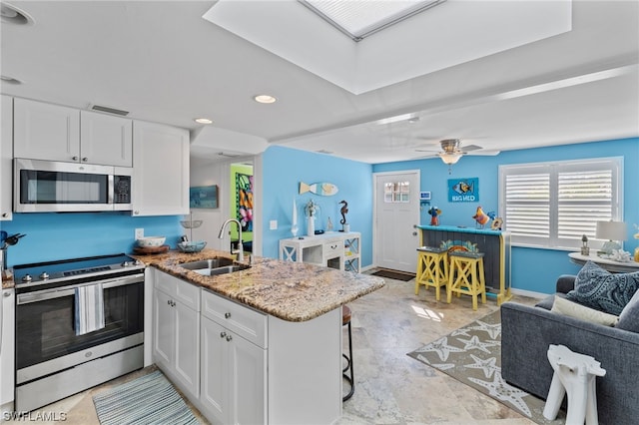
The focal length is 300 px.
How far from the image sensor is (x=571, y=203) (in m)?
4.13

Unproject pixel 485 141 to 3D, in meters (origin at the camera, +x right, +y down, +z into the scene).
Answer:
(2.10, -0.90, 3.84)

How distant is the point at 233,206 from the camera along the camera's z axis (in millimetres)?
4645

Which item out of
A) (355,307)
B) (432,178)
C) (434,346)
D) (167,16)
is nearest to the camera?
(167,16)

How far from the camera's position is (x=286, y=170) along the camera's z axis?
4289mm

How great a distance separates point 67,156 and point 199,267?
1355 millimetres

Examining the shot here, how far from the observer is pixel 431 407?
2.10m

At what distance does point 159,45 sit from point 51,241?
82.3 inches

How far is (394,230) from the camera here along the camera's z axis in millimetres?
6000

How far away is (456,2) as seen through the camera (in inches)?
59.9

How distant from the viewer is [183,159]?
3.14 m

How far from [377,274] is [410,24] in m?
4.64

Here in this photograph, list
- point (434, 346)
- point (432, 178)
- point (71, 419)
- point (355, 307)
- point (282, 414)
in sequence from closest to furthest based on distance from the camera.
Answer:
point (282, 414) < point (71, 419) < point (434, 346) < point (355, 307) < point (432, 178)

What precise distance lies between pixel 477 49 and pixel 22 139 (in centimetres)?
308

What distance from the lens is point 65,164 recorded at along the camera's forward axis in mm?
2346

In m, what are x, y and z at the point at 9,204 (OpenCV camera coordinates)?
(-2.19, -0.06, 2.14)

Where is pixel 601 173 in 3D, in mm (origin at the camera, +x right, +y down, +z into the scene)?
(3626, -507, 3902)

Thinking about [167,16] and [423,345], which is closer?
[167,16]

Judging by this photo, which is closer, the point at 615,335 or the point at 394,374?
the point at 615,335

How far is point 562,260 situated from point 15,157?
19.7ft

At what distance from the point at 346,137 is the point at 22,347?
3.34 metres

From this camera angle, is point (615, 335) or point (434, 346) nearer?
point (615, 335)

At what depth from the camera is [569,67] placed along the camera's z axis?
1.76m
